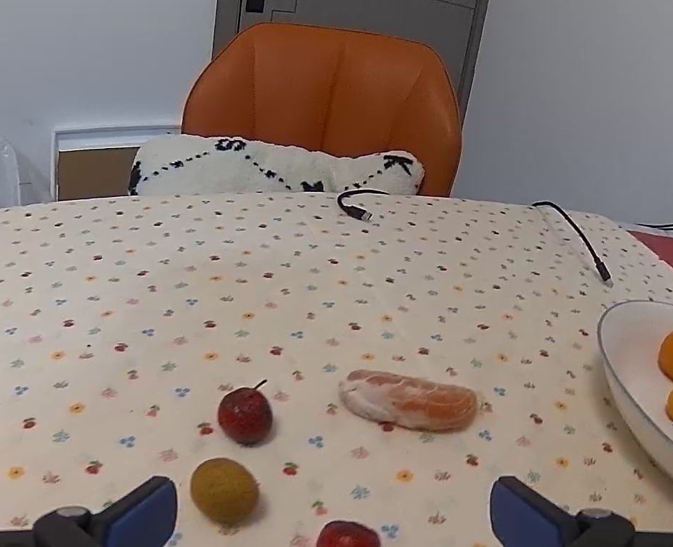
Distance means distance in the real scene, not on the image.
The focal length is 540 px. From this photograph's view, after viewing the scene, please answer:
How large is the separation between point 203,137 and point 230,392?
0.680 metres

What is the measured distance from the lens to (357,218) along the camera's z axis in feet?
1.608

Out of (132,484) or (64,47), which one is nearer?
(132,484)

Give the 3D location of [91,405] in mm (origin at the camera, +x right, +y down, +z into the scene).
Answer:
(-121, 62, 238)

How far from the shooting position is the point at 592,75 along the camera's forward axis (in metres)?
1.229

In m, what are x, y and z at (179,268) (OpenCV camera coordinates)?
(-0.111, -0.005, 0.369)

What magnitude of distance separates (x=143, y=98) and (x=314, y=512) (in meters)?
1.583

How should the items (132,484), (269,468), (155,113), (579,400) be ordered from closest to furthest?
(132,484) → (269,468) → (579,400) → (155,113)

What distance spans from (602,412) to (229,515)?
8.92 inches

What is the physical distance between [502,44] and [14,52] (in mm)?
1516

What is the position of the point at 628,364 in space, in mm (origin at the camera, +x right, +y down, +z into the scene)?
(192, 54, 310)

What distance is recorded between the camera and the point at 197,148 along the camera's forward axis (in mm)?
831

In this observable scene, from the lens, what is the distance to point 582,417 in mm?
280

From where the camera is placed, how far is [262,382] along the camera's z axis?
0.272 metres

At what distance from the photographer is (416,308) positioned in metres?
0.363

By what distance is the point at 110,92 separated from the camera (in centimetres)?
147.7

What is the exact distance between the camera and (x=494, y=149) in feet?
5.494

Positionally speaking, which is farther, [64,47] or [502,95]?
[502,95]

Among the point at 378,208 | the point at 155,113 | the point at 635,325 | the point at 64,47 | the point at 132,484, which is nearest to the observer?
the point at 132,484

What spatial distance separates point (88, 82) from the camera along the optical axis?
4.713 ft

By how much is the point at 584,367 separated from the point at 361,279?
168mm

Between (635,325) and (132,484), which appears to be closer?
(132,484)

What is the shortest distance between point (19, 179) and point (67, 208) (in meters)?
1.097
